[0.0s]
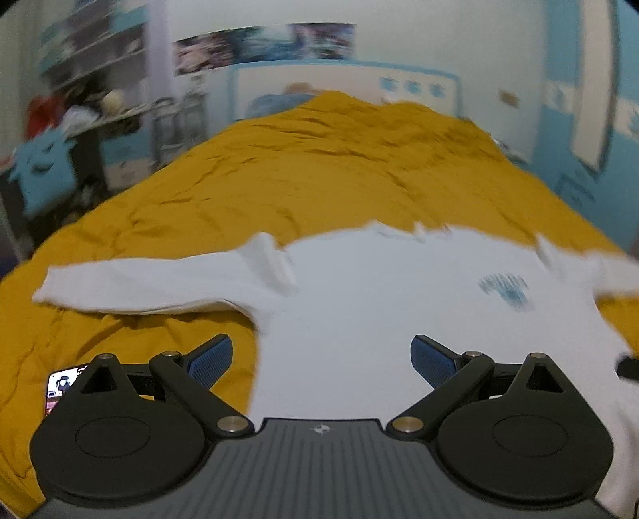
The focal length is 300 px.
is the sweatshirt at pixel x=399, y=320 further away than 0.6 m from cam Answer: no
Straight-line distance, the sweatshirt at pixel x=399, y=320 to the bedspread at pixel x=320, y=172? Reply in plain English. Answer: 0.655 m or so.
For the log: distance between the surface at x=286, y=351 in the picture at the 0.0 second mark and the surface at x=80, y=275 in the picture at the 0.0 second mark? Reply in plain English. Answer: My estimate is 0.408 m.
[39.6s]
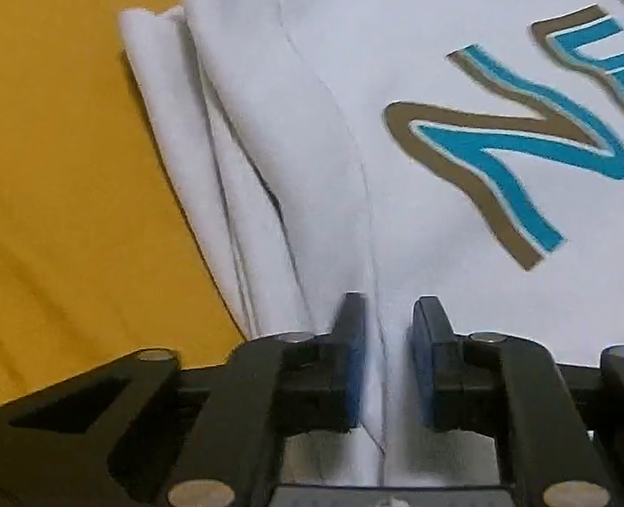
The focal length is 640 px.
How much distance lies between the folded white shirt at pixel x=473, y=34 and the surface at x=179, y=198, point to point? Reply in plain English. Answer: Somewhere around 0.133 m.
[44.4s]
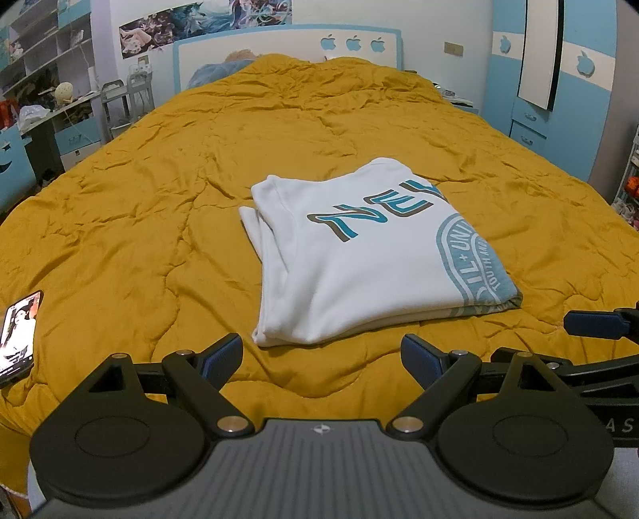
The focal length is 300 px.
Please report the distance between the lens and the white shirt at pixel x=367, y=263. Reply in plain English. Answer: 0.269 m or so.
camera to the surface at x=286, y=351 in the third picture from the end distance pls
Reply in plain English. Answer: The camera is 0.303 m from the surface at x=286, y=351 in the third picture from the end.
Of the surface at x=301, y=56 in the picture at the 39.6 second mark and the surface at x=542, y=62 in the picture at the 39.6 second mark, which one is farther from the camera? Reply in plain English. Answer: The surface at x=542, y=62 in the picture at the 39.6 second mark, I'd say.
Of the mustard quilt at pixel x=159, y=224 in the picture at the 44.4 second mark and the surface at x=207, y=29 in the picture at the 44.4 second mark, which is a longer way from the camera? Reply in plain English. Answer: My answer is the surface at x=207, y=29 in the picture at the 44.4 second mark.
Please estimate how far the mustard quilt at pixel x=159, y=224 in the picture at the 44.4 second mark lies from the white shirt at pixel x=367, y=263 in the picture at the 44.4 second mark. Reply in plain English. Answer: approx 0.308 m
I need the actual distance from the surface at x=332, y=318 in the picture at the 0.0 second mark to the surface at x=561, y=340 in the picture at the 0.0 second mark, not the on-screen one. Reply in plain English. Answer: It comes to 0.314 m.
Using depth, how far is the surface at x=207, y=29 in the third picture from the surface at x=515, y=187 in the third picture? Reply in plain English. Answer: 2.086 m or so.
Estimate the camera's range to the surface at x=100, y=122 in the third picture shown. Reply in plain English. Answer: Around 1.358 m.
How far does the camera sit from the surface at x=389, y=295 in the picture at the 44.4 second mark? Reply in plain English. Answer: That's 0.238 m.
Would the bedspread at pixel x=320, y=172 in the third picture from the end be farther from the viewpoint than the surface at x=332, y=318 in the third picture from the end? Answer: yes
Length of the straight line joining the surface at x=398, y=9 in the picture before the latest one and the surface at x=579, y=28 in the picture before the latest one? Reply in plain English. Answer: Looks like 0.085 m.
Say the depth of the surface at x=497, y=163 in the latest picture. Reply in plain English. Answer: That's 0.587 m.
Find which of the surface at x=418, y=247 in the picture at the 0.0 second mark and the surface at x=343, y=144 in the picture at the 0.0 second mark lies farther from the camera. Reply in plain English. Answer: The surface at x=343, y=144 in the picture at the 0.0 second mark, I'd say.
